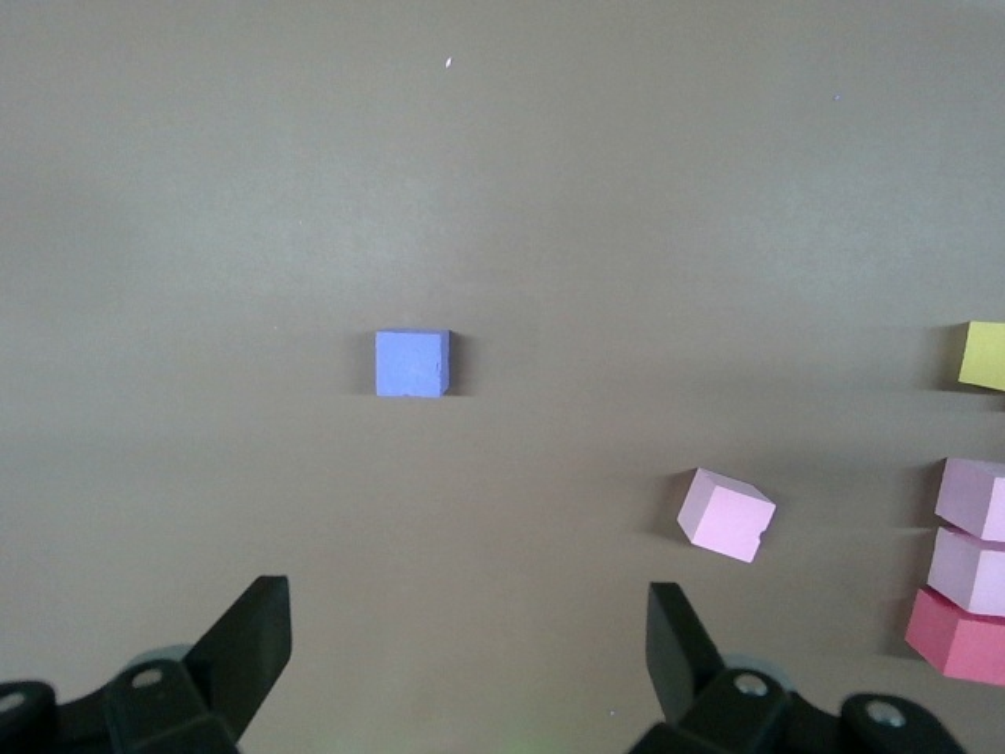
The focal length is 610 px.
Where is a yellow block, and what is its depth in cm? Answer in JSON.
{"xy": [982, 368], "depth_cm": 58.3}
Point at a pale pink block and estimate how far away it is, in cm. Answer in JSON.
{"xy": [724, 517], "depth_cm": 56.0}
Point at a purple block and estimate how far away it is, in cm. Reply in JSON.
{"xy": [413, 357], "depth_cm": 55.2}
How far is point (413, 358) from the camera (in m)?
0.55
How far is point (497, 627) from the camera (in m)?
0.65
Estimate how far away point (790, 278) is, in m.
0.59
